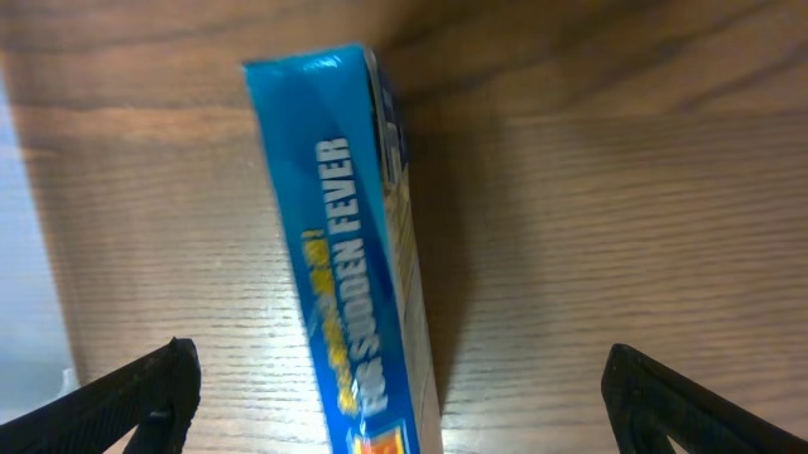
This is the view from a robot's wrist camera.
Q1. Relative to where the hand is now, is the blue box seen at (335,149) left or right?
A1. left

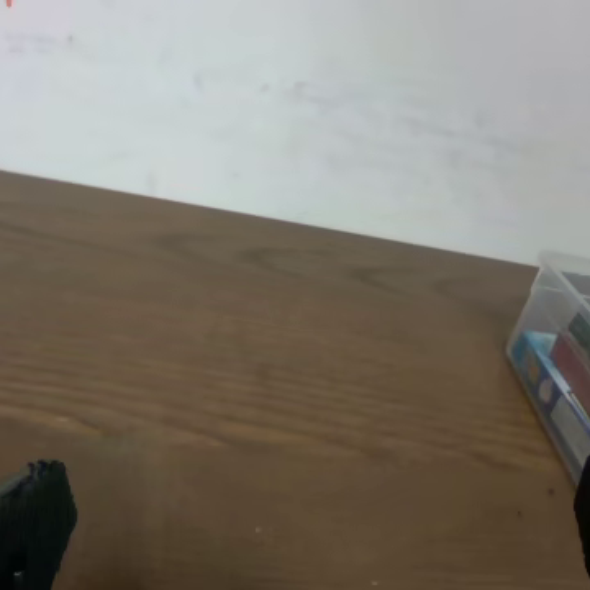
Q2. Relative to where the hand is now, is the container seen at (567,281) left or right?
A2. right

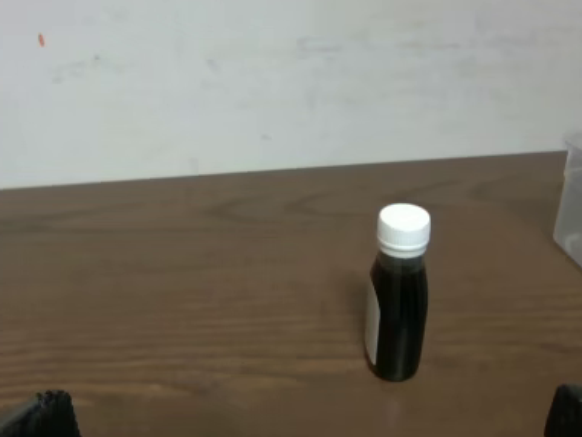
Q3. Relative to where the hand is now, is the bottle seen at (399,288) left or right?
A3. right

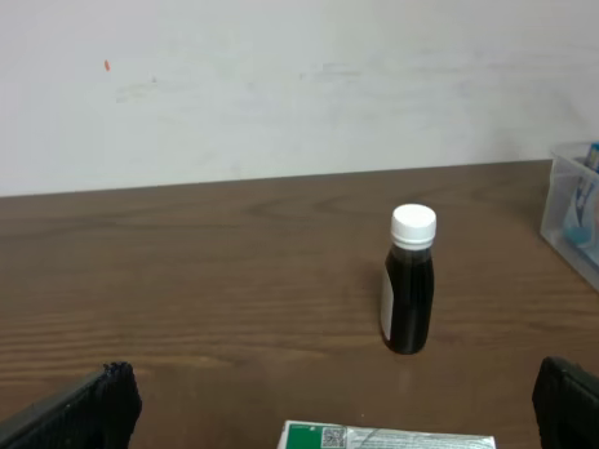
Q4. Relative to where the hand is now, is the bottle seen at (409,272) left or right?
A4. right

